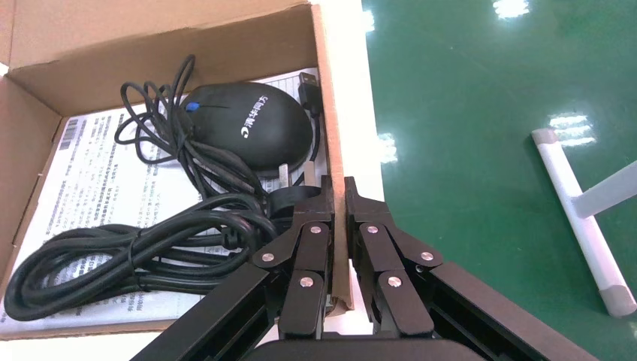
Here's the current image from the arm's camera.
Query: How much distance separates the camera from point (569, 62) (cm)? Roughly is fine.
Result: 103 centimetres
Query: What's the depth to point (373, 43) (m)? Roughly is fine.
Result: 1.15 metres
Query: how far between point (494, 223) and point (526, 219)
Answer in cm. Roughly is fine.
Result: 8 centimetres
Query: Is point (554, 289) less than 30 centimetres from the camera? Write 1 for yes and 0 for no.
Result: 0
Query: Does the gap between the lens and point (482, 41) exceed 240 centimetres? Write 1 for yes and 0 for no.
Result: 0
